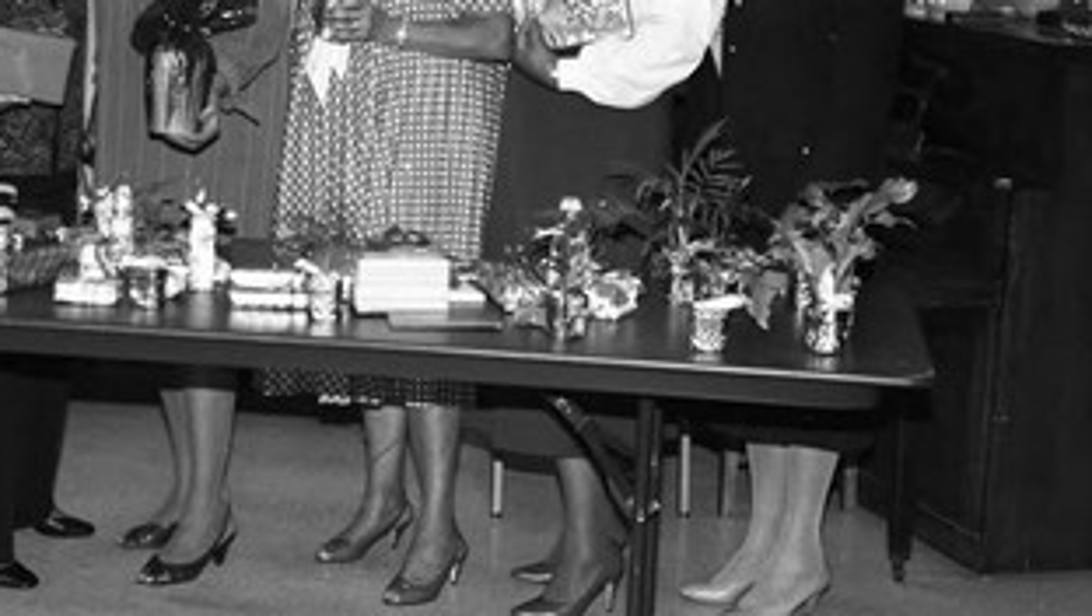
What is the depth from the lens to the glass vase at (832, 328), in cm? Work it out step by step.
Edge pixels: (830, 294), (830, 357)
Actual size parallel to the image plane ~ 10.3 cm
Size in the image = 357 - 294 = 63 px
Focal length ~ 2400 px
Distance = focal length * actual size / size in the image = 2400 * 10.3 / 63 = 392.4 cm
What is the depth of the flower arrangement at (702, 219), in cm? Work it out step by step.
Edge pixels: (700, 133), (700, 294)
Actual size parallel to the image plane ~ 28.2 cm
Size in the image = 294 - 133 = 161 px
Distance = focal length * actual size / size in the image = 2400 * 28.2 / 161 = 420.4 cm
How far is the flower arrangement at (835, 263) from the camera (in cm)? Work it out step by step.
Edge pixels: (906, 177), (814, 354)
Actual size parallel to the image plane ~ 33.0 cm
Size in the image = sqrt((906 - 814)**2 + (354 - 177)**2) = 199 px
Distance = focal length * actual size / size in the image = 2400 * 33.0 / 199 = 398.0 cm
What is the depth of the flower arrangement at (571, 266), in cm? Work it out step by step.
Edge pixels: (481, 276), (641, 277)
Actual size parallel to the image plane ~ 27.1 cm
Size in the image = sqrt((641 - 481)**2 + (277 - 276)**2) = 160 px
Distance = focal length * actual size / size in the image = 2400 * 27.1 / 160 = 406.5 cm
